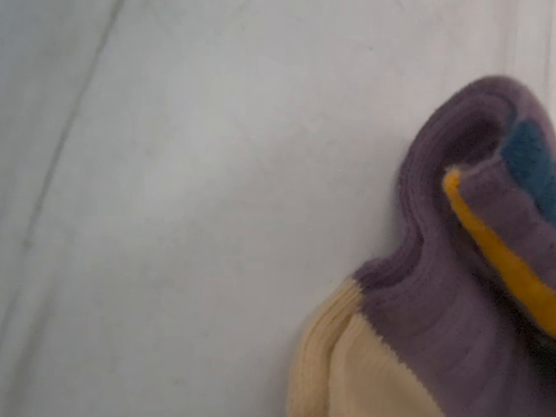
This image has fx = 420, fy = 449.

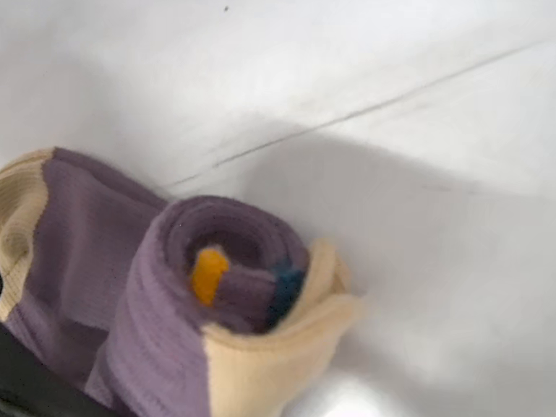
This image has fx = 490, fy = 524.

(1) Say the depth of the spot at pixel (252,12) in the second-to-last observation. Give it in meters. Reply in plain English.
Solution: That's 0.106m.
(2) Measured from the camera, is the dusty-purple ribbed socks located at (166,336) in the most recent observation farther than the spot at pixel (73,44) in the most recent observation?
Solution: no
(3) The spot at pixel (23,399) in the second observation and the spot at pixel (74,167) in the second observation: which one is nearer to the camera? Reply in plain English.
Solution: The spot at pixel (23,399) in the second observation is the nearer one.
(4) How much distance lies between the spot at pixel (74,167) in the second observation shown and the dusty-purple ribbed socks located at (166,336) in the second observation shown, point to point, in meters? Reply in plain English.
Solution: I get 0.095m.
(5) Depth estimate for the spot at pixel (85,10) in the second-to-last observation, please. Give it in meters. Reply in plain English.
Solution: Depth: 0.096m.
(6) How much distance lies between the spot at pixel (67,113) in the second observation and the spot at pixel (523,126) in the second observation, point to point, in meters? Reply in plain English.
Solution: 0.153m
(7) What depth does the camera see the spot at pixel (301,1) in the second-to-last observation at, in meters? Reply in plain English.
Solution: The spot at pixel (301,1) in the second-to-last observation sits about 0.111m away.
